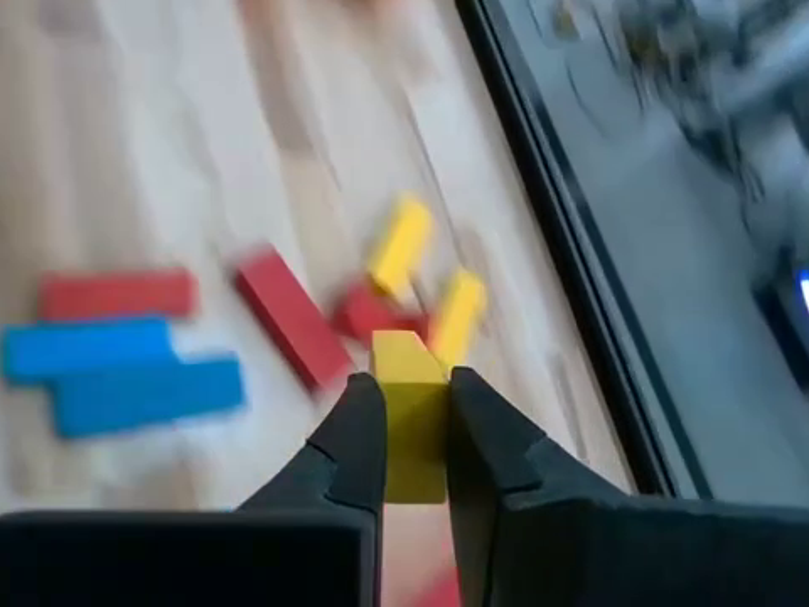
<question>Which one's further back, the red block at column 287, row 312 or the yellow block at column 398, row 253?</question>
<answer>The yellow block.</answer>
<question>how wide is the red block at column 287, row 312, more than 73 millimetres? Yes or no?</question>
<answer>No.</answer>
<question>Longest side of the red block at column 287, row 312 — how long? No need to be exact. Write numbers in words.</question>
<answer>Eighty-six millimetres.</answer>
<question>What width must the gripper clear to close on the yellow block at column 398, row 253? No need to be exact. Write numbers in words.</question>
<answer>Twenty-nine millimetres.</answer>
